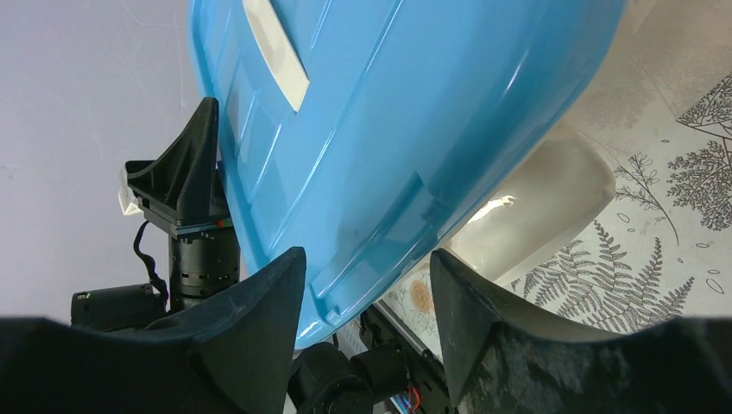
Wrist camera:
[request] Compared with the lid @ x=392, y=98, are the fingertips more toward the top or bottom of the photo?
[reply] Bottom
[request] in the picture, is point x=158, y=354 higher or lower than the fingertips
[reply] Lower
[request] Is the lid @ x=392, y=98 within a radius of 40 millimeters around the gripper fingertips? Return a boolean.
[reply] False
